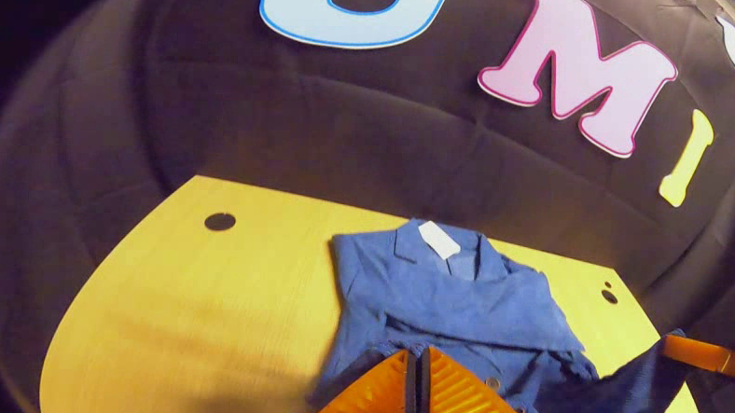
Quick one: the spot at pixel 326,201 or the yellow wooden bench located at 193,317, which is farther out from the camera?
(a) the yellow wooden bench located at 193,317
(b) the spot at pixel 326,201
b
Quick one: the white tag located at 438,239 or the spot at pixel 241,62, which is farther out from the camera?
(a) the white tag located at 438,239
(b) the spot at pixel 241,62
a
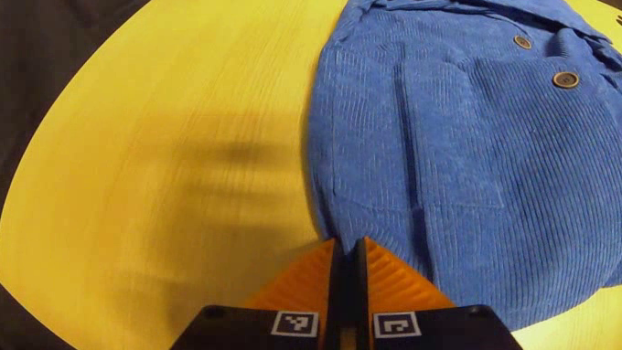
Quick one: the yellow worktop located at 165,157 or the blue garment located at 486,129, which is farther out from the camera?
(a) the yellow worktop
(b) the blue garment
a
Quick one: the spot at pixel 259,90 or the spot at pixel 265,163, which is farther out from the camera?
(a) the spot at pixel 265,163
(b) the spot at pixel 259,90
b
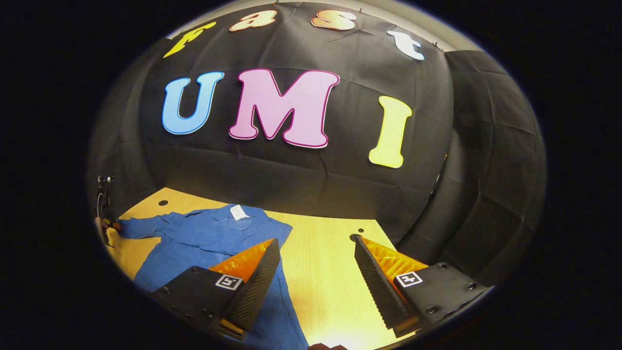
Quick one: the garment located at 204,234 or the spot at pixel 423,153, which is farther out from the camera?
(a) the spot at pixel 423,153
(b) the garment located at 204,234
a
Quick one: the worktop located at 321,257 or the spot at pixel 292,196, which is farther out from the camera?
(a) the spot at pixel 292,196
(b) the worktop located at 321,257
a
